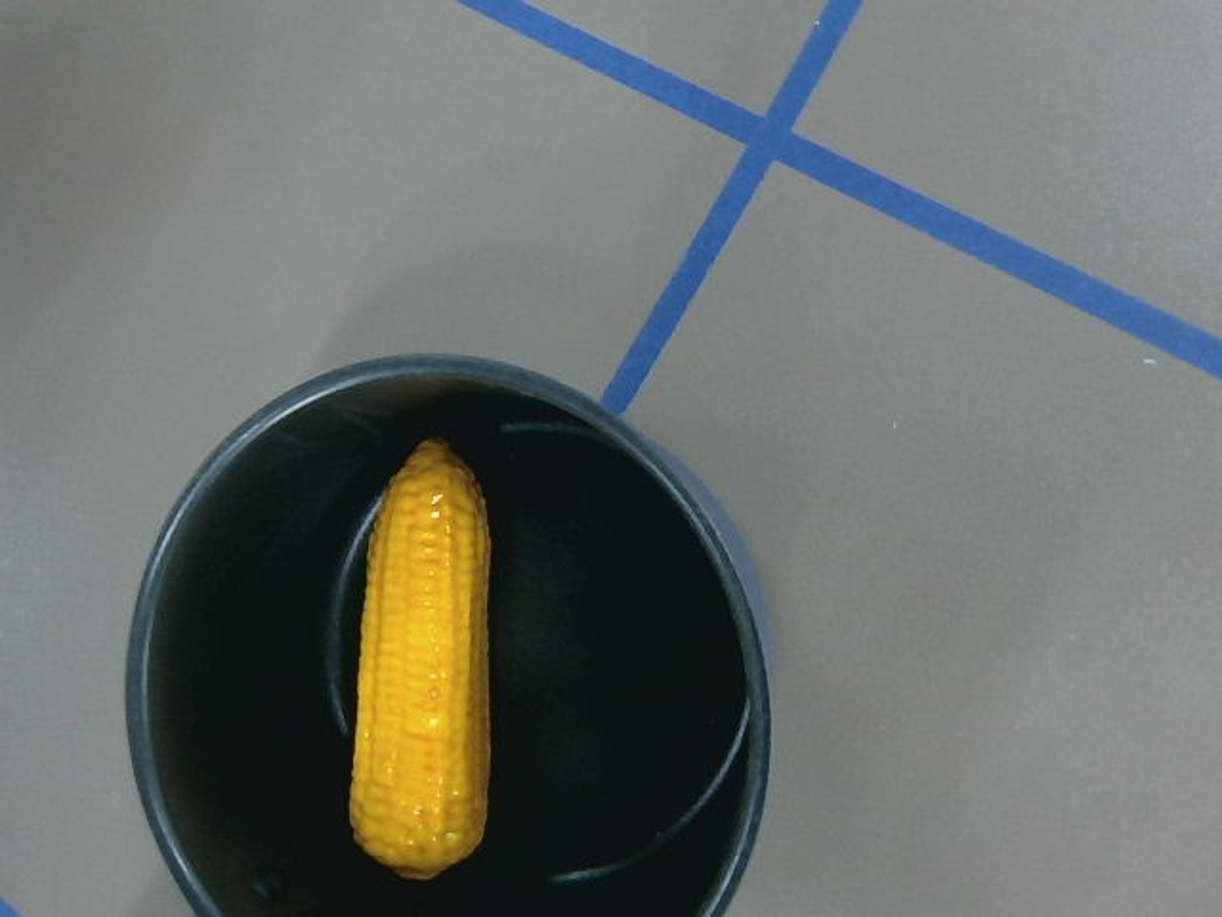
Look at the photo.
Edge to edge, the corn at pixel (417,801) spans 3.9cm.
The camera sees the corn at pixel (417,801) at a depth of 26.5cm.
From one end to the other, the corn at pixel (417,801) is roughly 13.7cm.
